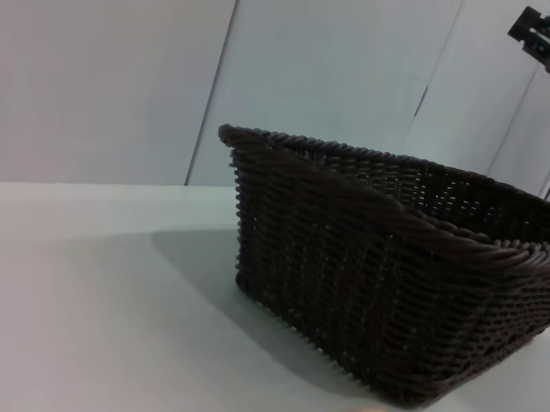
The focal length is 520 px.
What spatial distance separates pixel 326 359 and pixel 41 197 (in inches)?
10.57

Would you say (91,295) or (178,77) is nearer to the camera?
(91,295)

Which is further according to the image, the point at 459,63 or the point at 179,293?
the point at 459,63

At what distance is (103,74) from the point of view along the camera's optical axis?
0.45 meters

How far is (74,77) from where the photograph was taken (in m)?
0.44

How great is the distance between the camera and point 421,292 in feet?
0.94

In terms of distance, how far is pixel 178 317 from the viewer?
1.111 feet

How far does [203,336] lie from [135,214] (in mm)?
178

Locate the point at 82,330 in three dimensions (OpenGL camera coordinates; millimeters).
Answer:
(-105, -69, -297)

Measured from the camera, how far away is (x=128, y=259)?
1.273 ft

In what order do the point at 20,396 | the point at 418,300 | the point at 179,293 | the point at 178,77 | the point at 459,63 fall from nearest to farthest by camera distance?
1. the point at 20,396
2. the point at 418,300
3. the point at 179,293
4. the point at 178,77
5. the point at 459,63

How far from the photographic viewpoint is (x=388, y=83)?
26.36 inches

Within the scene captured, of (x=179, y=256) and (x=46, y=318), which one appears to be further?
(x=179, y=256)

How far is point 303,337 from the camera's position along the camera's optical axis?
359mm

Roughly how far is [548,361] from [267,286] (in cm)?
27.0

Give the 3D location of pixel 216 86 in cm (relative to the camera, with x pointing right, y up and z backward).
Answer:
(-5.2, 12.2, -52.5)

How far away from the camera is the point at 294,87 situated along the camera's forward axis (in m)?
0.57

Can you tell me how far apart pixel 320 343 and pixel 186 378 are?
0.10 metres

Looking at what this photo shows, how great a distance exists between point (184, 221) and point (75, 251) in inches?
5.03

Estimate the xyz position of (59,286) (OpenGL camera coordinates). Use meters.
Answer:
(-0.131, -0.049, -0.329)

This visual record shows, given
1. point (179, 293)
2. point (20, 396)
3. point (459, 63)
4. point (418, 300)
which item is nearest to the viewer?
point (20, 396)

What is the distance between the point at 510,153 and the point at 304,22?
1.991 feet

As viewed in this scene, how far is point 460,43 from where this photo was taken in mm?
718
